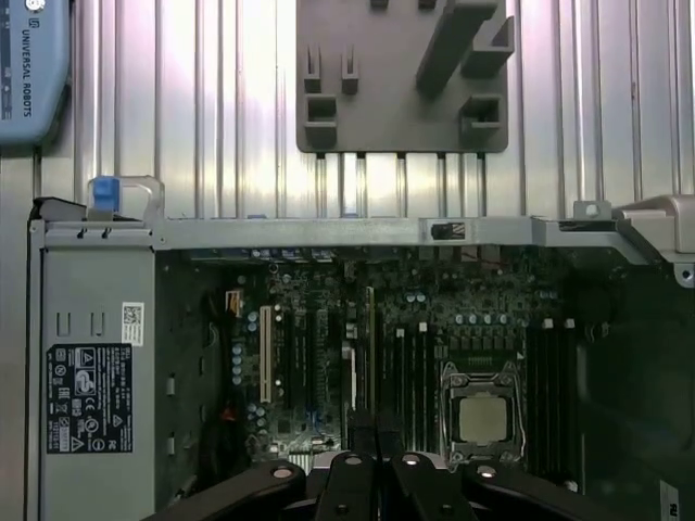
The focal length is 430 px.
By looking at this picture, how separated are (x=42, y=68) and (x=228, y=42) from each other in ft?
0.552

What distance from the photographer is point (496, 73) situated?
420 millimetres

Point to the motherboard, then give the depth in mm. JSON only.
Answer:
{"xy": [434, 325], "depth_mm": 393}

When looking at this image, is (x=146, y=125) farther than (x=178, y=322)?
Yes

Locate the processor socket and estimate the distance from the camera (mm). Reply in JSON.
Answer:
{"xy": [483, 419], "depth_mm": 390}

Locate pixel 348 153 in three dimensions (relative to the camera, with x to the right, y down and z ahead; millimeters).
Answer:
(2, -111, 423)

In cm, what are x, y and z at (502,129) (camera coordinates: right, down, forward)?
(15.4, -13.5, 42.2)

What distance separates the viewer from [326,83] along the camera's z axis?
418 millimetres

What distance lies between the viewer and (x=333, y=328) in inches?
15.63

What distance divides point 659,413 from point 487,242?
0.588 feet

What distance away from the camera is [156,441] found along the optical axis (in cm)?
25.6

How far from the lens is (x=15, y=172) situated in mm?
415

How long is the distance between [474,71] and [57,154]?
415 millimetres

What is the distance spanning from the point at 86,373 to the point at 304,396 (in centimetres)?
19.3

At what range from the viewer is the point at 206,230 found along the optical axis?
24.9cm

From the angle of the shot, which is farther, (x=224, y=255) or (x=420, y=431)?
(x=420, y=431)

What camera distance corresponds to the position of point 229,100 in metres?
0.423

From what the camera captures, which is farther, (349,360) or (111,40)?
(111,40)

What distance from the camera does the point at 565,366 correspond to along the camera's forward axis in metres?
0.399
